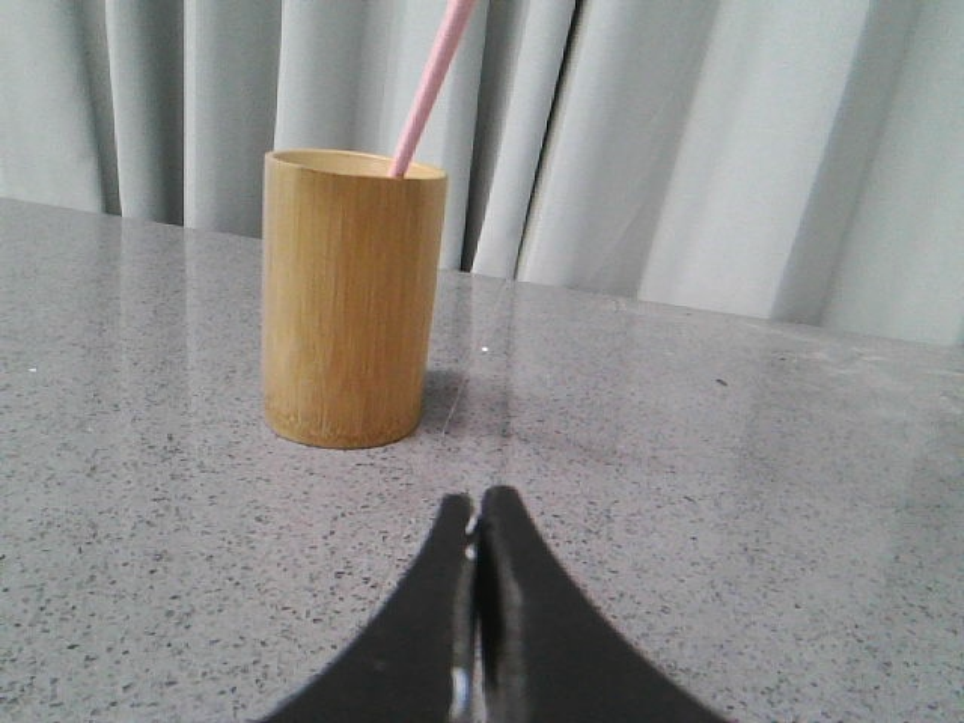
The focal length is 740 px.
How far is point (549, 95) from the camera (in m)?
0.646
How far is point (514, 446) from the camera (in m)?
0.374
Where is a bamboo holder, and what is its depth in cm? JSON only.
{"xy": [353, 234], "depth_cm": 31.0}
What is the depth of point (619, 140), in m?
0.659
